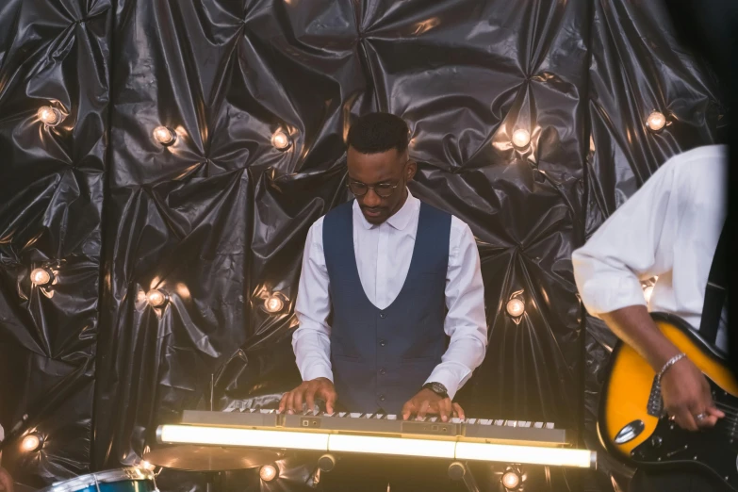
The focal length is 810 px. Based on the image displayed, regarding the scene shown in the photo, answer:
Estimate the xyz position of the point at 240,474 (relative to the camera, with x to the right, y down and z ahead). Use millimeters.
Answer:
(-565, 1008, 3551)

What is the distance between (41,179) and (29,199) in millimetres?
104

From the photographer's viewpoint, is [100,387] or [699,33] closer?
[699,33]

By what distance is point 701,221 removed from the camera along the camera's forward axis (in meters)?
1.88

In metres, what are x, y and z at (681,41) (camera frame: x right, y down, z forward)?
(0.16, -0.10, 0.41)

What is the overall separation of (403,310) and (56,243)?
5.56 feet

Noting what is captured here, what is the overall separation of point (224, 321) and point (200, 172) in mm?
674

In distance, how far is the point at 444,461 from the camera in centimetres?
213

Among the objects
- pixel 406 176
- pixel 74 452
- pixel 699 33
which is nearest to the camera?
pixel 699 33

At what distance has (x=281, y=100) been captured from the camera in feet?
11.7

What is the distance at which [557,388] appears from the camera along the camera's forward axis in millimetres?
3348

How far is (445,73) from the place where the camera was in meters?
3.47

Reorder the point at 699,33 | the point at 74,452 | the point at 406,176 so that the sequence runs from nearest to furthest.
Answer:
1. the point at 699,33
2. the point at 406,176
3. the point at 74,452

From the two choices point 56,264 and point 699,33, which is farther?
point 56,264

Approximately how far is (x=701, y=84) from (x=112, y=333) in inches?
107

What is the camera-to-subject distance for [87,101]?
3627 mm

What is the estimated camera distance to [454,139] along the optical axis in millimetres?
3465

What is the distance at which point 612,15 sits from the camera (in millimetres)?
3340

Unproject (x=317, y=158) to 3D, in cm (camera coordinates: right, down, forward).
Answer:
(-23, -38, 352)

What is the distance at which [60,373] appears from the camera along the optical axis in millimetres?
3594

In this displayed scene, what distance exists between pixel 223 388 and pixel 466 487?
144 centimetres

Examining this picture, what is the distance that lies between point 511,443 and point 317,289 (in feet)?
4.00

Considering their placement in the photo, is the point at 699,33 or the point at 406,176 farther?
the point at 406,176
